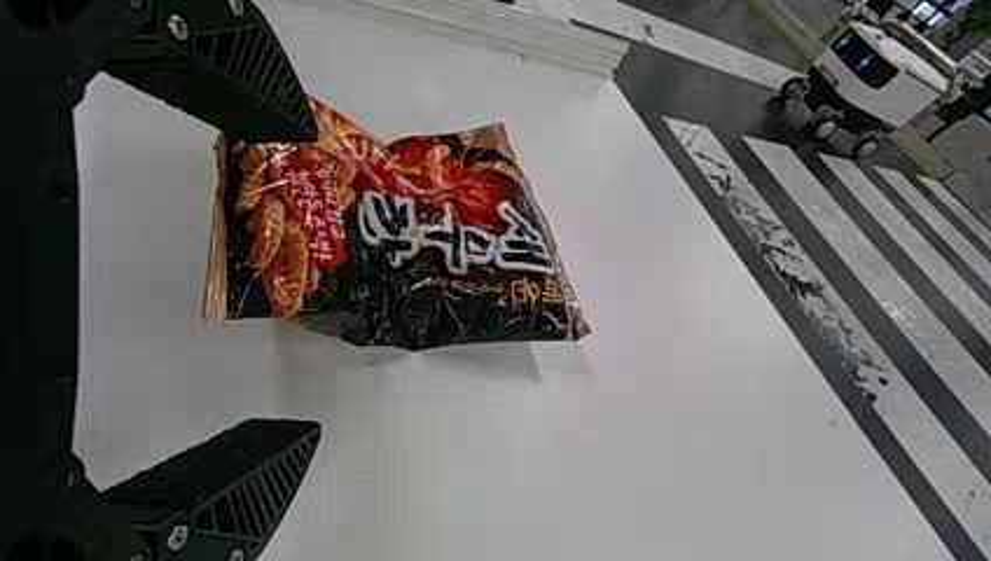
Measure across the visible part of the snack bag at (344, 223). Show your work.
Actual span ≈ 17.0 cm
Edges: (217, 212), (552, 241)
Apparent span = √((552 − 217)² + (241 − 212)²) = 336 px
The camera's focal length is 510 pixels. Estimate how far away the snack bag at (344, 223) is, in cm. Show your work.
Depth = focal length × actual span / apparent span = 510 × 17.0 / 336 = 25.8 cm
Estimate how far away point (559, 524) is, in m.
0.250
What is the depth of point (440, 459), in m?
0.245
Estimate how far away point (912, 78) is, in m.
3.423
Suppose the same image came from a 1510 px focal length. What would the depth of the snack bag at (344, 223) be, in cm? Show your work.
Depth = focal length × actual span / apparent span = 1510 × 17.0 / 336 = 76.4 cm
